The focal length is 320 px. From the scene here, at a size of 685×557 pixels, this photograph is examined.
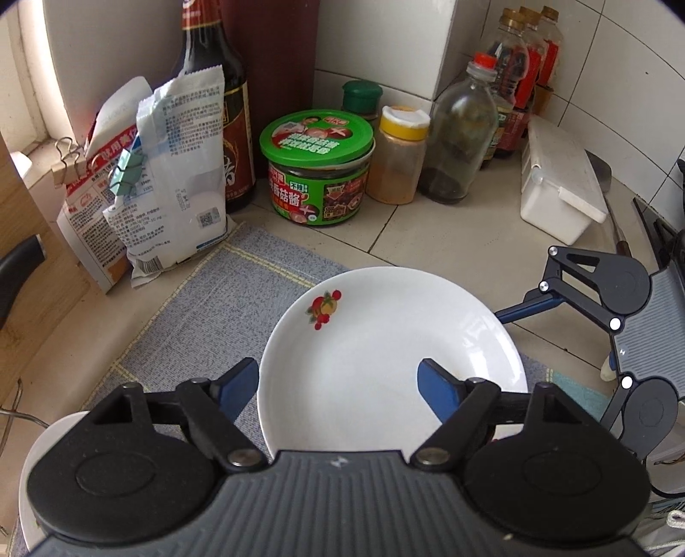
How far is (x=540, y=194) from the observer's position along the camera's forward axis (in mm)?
302

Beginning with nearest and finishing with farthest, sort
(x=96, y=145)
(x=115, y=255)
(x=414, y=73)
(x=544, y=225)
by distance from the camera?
1. (x=96, y=145)
2. (x=115, y=255)
3. (x=414, y=73)
4. (x=544, y=225)

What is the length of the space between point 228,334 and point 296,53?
0.889 ft

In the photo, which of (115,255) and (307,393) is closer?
(307,393)

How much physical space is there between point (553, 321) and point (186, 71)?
390 mm

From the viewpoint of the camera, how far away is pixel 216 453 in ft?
0.197

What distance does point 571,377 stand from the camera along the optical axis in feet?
0.753

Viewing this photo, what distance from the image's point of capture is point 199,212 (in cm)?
23.8

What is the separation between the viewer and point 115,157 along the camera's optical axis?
209mm

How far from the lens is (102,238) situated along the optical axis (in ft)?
0.695

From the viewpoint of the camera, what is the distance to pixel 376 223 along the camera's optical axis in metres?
0.313

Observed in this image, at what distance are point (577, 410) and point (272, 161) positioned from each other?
272 mm

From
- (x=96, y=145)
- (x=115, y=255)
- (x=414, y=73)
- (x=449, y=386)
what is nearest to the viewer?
(x=449, y=386)

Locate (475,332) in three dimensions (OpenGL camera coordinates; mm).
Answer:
(97, -33, -215)

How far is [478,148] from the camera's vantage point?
281 mm

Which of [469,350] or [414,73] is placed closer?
[469,350]

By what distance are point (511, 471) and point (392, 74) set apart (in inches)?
13.79

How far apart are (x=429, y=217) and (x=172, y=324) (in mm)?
268

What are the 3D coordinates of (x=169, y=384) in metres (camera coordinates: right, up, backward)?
(-0.124, -0.071, -0.201)

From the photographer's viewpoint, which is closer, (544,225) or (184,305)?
(184,305)

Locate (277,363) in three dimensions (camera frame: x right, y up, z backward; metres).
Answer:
(-0.039, -0.047, -0.192)

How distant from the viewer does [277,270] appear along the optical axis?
0.267 m

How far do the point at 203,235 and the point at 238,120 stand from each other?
0.103m
